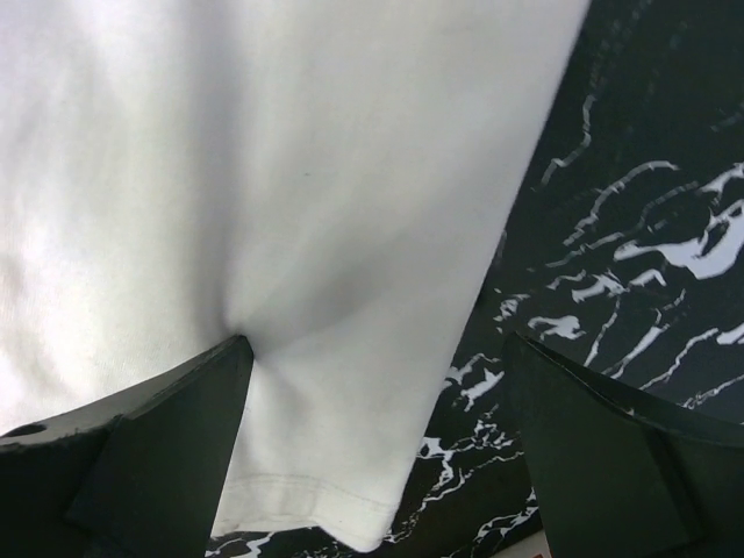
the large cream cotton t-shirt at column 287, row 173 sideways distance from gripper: 0.9 in to the left.
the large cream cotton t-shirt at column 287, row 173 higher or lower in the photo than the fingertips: Higher.
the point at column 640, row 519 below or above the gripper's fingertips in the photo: Below.
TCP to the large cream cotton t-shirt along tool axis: 0.9 in.
